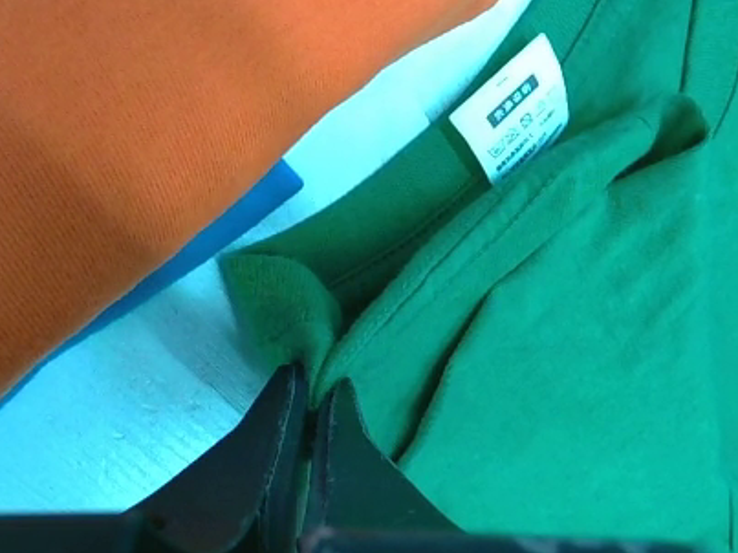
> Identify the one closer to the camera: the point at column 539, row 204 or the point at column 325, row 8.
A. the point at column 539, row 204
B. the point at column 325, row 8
B. the point at column 325, row 8
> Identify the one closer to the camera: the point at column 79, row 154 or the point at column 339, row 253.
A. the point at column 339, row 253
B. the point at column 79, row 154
B. the point at column 79, row 154
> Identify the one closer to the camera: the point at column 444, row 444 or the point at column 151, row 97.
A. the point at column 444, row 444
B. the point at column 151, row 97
B. the point at column 151, row 97
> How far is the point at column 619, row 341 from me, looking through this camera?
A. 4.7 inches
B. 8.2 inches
B. 8.2 inches
